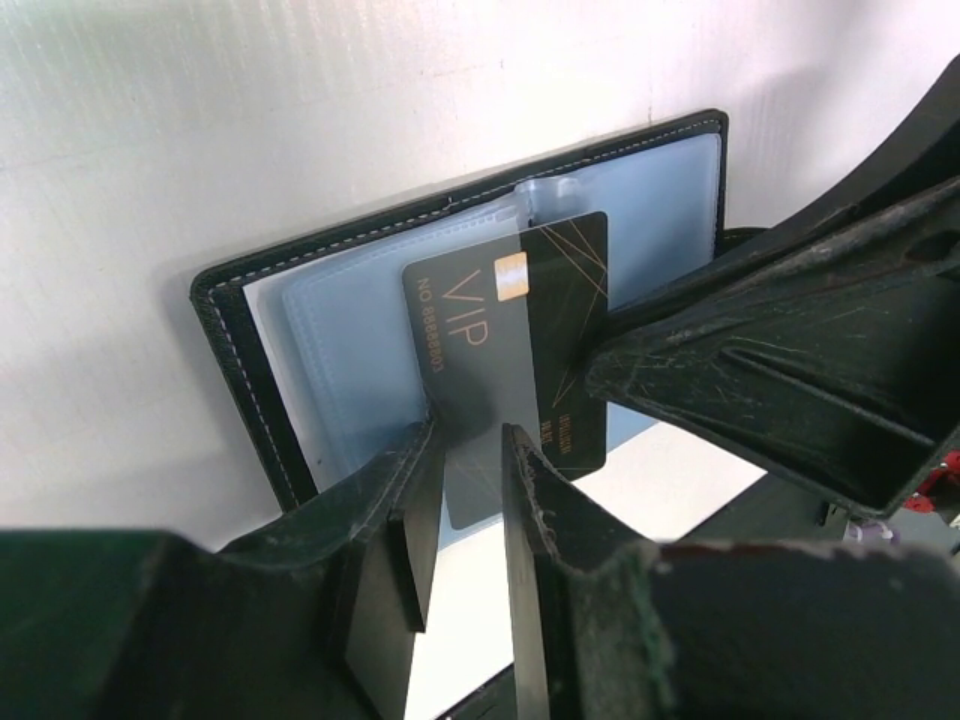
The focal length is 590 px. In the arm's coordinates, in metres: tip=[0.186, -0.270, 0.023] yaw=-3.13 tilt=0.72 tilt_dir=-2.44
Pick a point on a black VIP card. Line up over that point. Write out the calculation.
Black VIP card: at (504, 308)
Where the gripper would land: (456, 419)
Offset right in the picture ≈ 0.013 m
Offset up in the picture ≈ 0.029 m
Picture right, in the arm's axes = (cos(yaw), sin(yaw)) = (cos(-3.13), sin(-3.13)) = (-1.000, -0.012)
Picture up, in the arm's axes = (-sin(yaw), cos(yaw)) = (0.012, -1.000)
Move = offset right * picture right + offset up * picture up = 0.013 * (-1.000, -0.012) + 0.029 * (0.012, -1.000) = (-0.013, -0.029) m
New position = tip + move = (0.186, -0.270) + (-0.013, -0.029) = (0.173, -0.299) m
Distance to move = sqrt((-0.013)^2 + (-0.029)^2) = 0.032 m
Lined up already (within 0.02 m)? 0.032 >= 0.02, so no
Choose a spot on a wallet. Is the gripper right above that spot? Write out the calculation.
Wallet: at (305, 321)
Where the gripper would land: (456, 419)
Offset right in the picture ≈ -0.035 m
Offset up in the picture ≈ 0.034 m
Picture right, in the arm's axes = (cos(yaw), sin(yaw)) = (cos(-3.13), sin(-3.13)) = (-1.000, -0.012)
Picture up, in the arm's axes = (-sin(yaw), cos(yaw)) = (0.012, -1.000)
Move = offset right * picture right + offset up * picture up = -0.035 * (-1.000, -0.012) + 0.034 * (0.012, -1.000) = (0.035, -0.034) m
New position = tip + move = (0.186, -0.270) + (0.035, -0.034) = (0.221, -0.304) m
Distance to move = sqrt(0.035^2 + (-0.034)^2) = 0.049 m
Lined up (within 0.02 m)? 0.049 >= 0.02, so no
